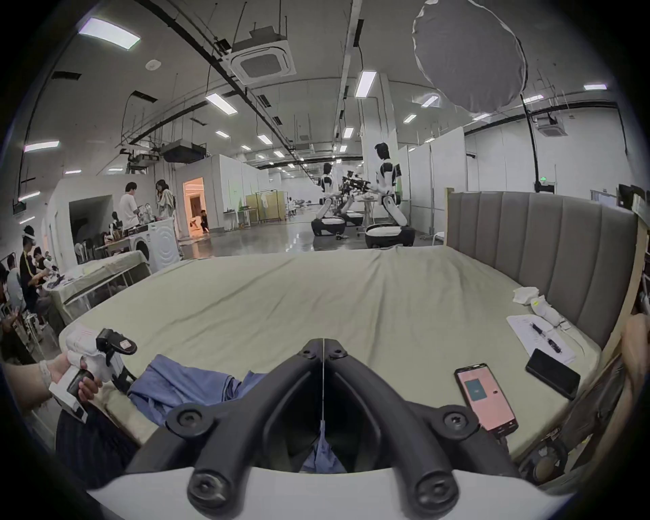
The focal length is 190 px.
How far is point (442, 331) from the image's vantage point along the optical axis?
38.8cm

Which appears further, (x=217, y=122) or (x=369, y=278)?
(x=217, y=122)

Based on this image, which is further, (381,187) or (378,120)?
(378,120)

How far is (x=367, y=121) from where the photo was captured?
5.02m

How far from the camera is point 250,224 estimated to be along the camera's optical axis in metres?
7.56

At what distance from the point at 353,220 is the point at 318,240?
62.88 inches

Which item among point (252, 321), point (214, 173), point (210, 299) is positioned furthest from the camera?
point (214, 173)

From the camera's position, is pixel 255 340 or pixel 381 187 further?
pixel 381 187

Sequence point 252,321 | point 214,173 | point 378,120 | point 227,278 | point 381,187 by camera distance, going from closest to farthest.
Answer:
point 252,321
point 227,278
point 381,187
point 378,120
point 214,173

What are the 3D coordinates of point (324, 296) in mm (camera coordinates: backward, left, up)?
(-623, 2, -118)

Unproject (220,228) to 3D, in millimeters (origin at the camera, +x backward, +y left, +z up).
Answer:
(-6742, 4080, 1239)

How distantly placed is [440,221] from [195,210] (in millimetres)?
8500

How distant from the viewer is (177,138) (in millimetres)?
5245

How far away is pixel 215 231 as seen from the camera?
6784 mm

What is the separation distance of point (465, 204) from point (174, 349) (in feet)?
4.50

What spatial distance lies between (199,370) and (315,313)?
33.5 cm

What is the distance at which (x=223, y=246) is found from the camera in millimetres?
4273

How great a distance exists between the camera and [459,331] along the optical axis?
1.221 feet

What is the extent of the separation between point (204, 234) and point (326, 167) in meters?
5.87

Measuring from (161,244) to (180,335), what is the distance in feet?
8.98

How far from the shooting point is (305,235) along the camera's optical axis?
4.50 meters

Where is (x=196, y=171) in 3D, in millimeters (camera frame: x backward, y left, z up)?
(-6050, 5150, 3578)

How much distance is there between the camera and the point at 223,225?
21.959 ft
